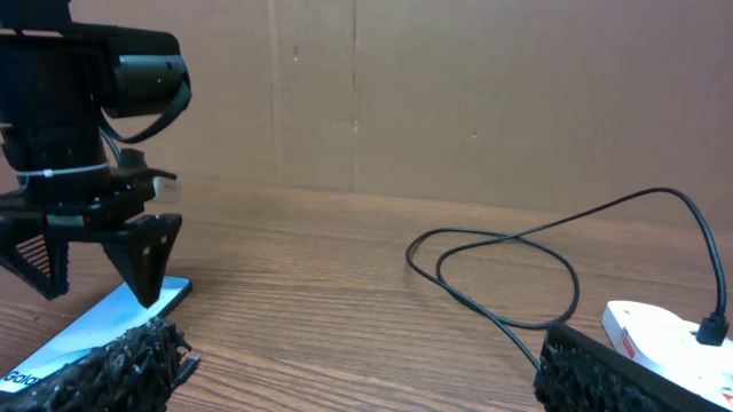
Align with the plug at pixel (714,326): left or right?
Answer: right
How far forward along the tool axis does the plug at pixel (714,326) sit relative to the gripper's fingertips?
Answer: 6 inches
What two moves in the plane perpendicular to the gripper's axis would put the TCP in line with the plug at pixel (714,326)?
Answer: right by 11 inches, down by 5 inches
